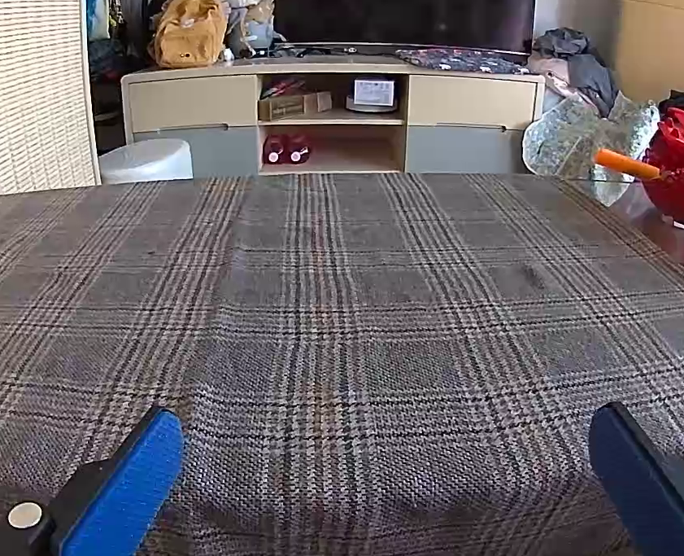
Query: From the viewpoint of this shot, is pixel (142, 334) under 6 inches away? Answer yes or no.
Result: no
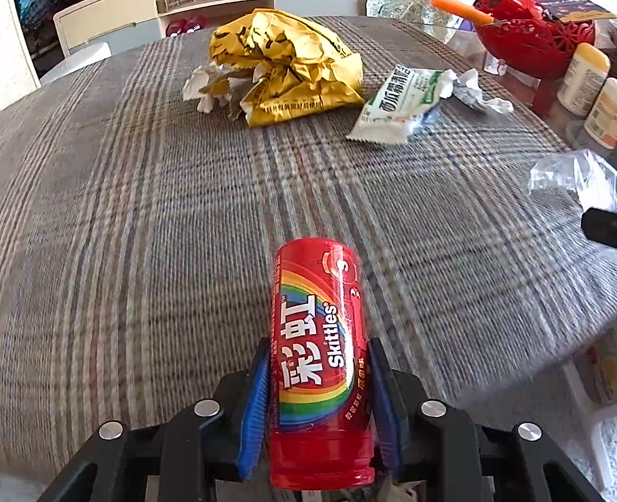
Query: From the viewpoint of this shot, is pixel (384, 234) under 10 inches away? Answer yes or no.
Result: yes
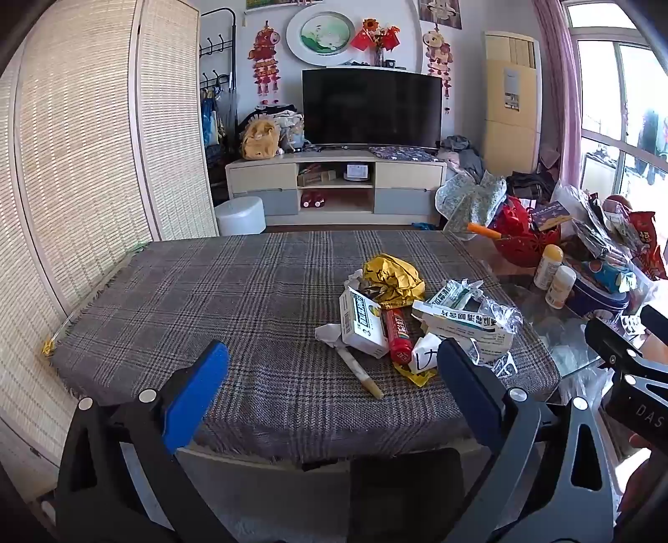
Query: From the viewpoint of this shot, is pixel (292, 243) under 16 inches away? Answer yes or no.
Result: no
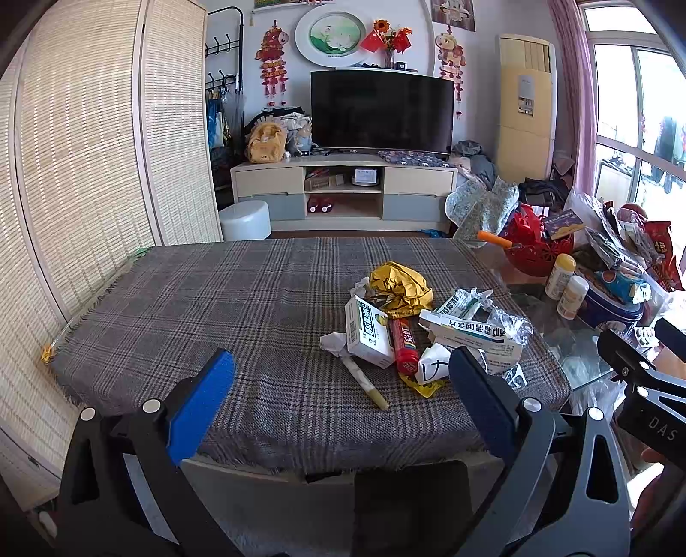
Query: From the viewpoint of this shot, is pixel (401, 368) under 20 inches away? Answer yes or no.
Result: yes
